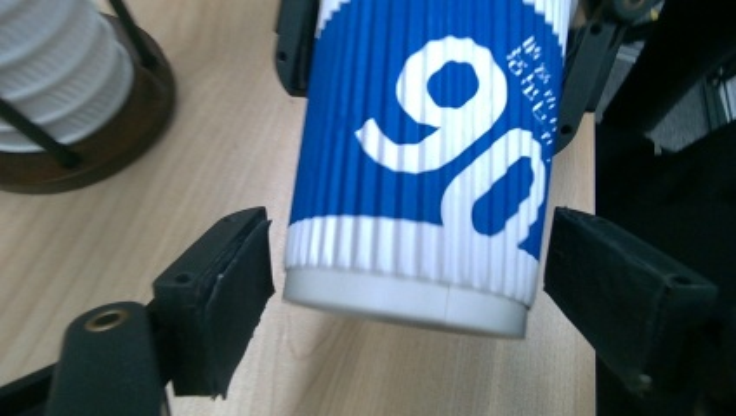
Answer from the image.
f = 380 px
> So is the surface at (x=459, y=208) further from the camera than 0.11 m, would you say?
No
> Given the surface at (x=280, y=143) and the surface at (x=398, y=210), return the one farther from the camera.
The surface at (x=280, y=143)
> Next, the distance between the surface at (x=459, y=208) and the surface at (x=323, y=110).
0.038 m
